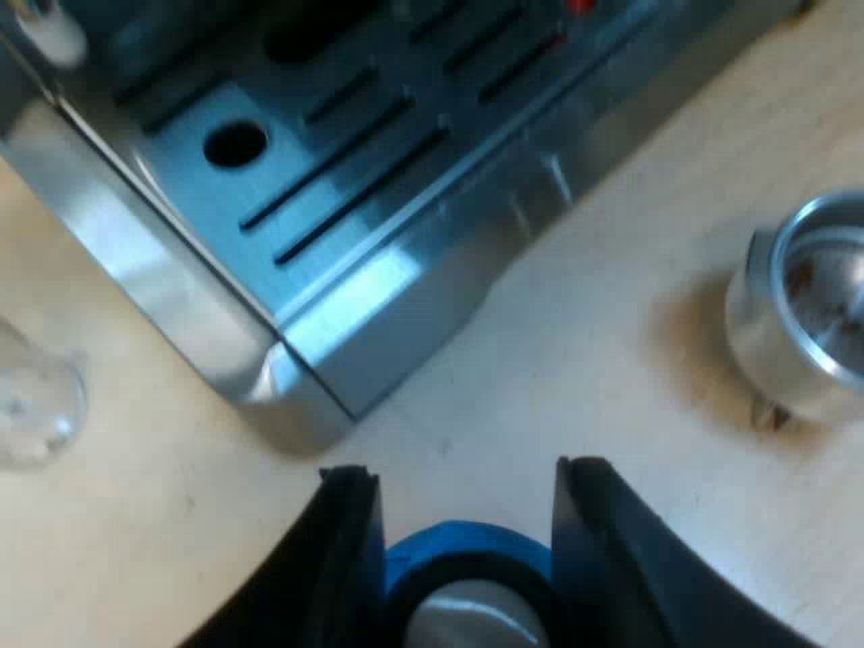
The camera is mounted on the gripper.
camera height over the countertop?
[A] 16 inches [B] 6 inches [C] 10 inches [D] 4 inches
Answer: C
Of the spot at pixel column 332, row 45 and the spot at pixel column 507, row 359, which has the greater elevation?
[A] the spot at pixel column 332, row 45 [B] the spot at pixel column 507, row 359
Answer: A
